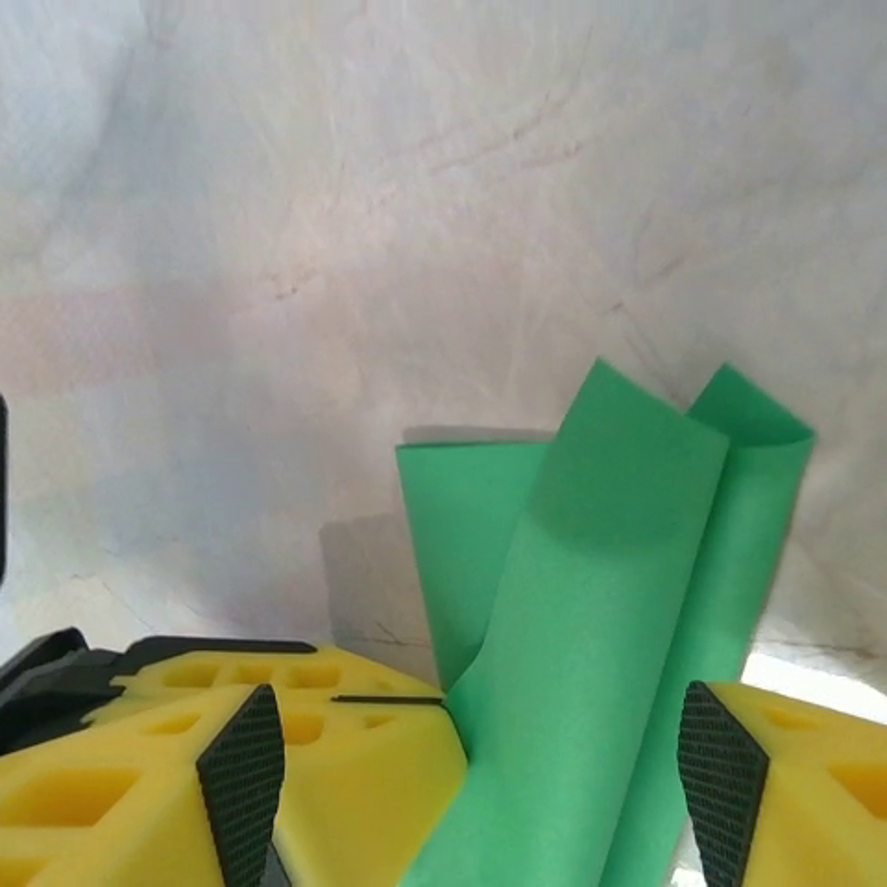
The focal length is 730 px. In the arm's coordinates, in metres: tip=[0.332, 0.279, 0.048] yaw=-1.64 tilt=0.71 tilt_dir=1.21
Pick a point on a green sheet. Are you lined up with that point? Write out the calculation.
Green sheet: pixel (597, 562)
Where the gripper would land if lowered straight down: (581, 641)
Gap right in the image ≈ 0.002 m
Gap up in the image ≈ 0.013 m
Image right, in the arm's axes = (cos(yaw), sin(yaw)) = (cos(-1.64), sin(-1.64)) = (-0.069, -0.998)
Image up, in the arm's axes = (-sin(yaw), cos(yaw)) = (0.998, -0.069)
Move = gap right × image right + gap up × image up = 0.002 × (-0.069, -0.998) + 0.013 × (0.998, -0.069) = (0.013, -0.003) m
Target = tip + move = (0.332, 0.279) + (0.013, -0.003) = (0.345, 0.276) m
Length of the move = √(0.013² + (-0.003)²) = 0.013 m
Lined up (within 0.02 m)? 0.013 < 0.02, so yes
